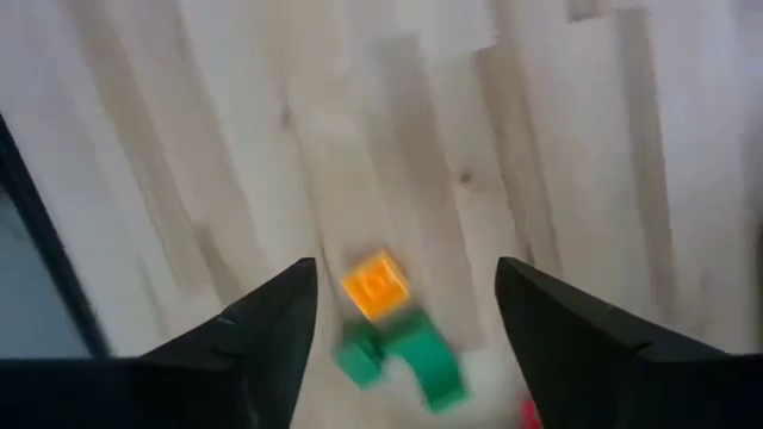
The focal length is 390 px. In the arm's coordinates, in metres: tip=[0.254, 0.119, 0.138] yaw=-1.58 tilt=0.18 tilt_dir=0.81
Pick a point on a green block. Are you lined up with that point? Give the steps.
Green block: at (414, 341)
Spot straight below the gripper: (428, 188)
Error right in the picture: about -0.005 m
Error up in the picture: about -0.098 m
Picture right, in the arm's axes = (cos(yaw), sin(yaw)) = (cos(-1.58), sin(-1.58)) = (-0.009, -1.000)
Picture up, in the arm's axes = (-sin(yaw), cos(yaw)) = (1.000, -0.009)
Move = error right * picture right + error up * picture up = -0.005 * (-0.009, -1.000) + (-0.098) * (1.000, -0.009) = (-0.098, 0.006) m
Goal = tip + move = (0.254, 0.119) + (-0.098, 0.006) = (0.156, 0.125) m
Length of the move = sqrt((-0.098)^2 + 0.006^2) = 0.098 m
Lined up (within 0.02 m)? 0.098 >= 0.02, so no
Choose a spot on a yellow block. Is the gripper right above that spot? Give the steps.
Yellow block: at (374, 284)
Spot straight below the gripper: (428, 188)
Error right in the picture: about -0.031 m
Error up in the picture: about -0.060 m
Picture right, in the arm's axes = (cos(yaw), sin(yaw)) = (cos(-1.58), sin(-1.58)) = (-0.009, -1.000)
Picture up, in the arm's axes = (-sin(yaw), cos(yaw)) = (1.000, -0.009)
Move = error right * picture right + error up * picture up = -0.031 * (-0.009, -1.000) + (-0.060) * (1.000, -0.009) = (-0.060, 0.032) m
Goal = tip + move = (0.254, 0.119) + (-0.060, 0.032) = (0.194, 0.151) m
Length of the move = sqrt((-0.060)^2 + 0.032^2) = 0.068 m
Lined up (within 0.02 m)? 0.068 >= 0.02, so no
